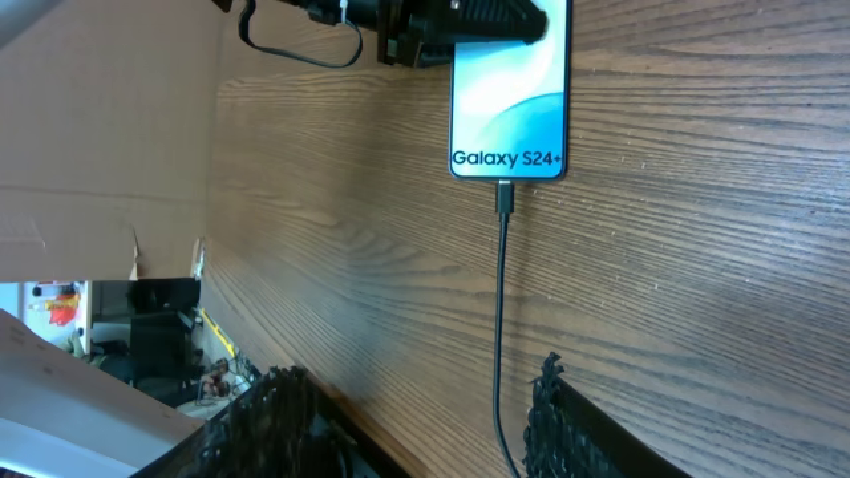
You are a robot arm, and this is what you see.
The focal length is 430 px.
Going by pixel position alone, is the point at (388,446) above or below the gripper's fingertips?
below
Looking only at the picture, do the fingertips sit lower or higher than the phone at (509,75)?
lower
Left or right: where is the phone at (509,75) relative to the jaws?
right
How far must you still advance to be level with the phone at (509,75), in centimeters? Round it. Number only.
24
